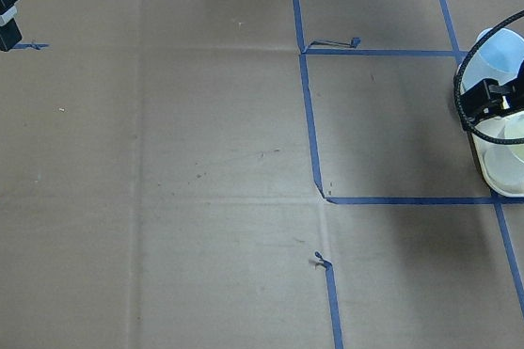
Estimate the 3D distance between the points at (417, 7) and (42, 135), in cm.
61.1
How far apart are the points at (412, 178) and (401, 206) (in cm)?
4.8
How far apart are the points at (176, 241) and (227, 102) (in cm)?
21.8
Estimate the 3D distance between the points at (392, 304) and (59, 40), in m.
0.584
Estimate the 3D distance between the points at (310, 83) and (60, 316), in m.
0.469
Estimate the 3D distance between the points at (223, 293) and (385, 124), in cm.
33.7
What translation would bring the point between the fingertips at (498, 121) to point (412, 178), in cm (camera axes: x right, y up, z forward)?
-8.7, -7.9, 6.2
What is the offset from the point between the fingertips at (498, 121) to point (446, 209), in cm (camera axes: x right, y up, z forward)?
-5.1, -11.7, 3.8
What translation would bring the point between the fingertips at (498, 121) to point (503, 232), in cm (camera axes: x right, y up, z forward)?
2.1, -14.6, 2.8
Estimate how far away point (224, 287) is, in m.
0.803
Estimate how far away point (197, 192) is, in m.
0.863
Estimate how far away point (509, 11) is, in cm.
103.6
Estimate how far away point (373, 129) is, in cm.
92.2
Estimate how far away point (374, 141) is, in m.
0.912
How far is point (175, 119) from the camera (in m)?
0.913
